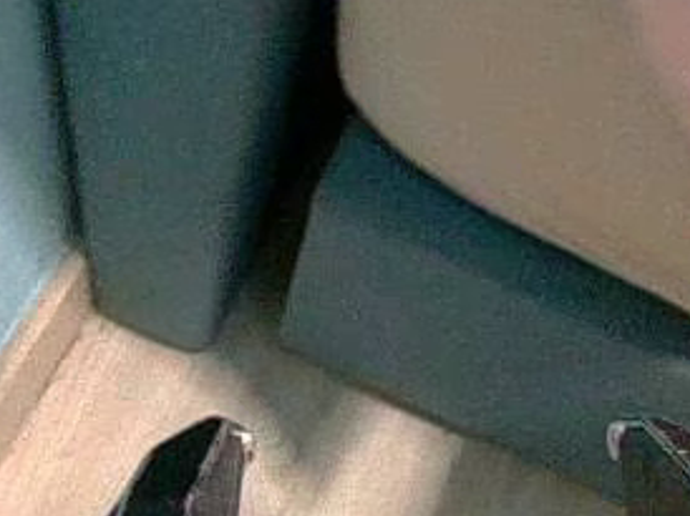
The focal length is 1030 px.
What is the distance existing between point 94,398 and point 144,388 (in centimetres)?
3.2

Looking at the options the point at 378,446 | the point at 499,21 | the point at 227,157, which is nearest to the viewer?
the point at 499,21

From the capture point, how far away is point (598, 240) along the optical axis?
1.339 ft

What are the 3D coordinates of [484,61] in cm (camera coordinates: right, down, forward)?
(4.8, -6.7, 35.4)

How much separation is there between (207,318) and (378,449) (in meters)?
0.14

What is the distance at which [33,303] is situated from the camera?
0.58m

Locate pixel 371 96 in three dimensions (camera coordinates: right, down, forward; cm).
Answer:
(1.1, -6.5, 42.1)

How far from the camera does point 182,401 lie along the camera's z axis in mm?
647

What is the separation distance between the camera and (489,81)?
1.184ft

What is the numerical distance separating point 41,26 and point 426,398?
31.3 cm

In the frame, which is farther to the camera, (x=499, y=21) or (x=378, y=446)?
(x=378, y=446)

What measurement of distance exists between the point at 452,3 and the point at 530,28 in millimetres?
29

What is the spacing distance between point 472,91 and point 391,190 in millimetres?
104

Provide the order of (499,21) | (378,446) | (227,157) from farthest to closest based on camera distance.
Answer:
(378,446) > (227,157) > (499,21)

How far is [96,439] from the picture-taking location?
0.63 metres

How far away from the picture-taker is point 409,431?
0.66 meters

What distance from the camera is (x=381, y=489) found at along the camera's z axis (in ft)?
2.10

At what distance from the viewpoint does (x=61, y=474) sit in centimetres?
61.2

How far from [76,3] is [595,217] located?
213 millimetres

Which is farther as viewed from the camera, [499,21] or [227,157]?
[227,157]

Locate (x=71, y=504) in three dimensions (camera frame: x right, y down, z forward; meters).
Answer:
(-0.161, 0.146, 0.601)

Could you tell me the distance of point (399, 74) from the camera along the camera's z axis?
0.39 metres
